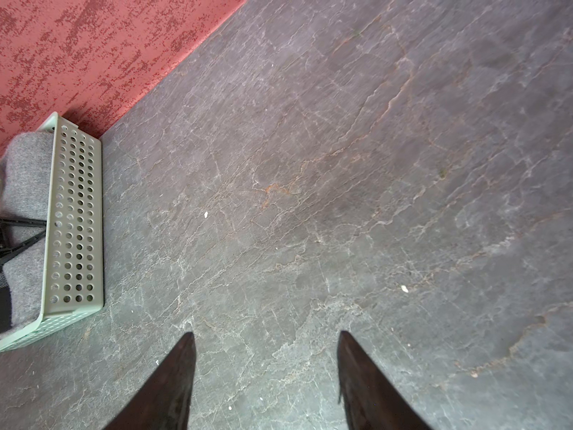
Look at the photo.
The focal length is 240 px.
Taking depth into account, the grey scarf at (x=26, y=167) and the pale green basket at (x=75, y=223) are 123 mm apart.
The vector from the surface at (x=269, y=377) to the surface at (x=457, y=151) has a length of 258 mm.
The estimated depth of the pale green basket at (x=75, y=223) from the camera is 347 mm.
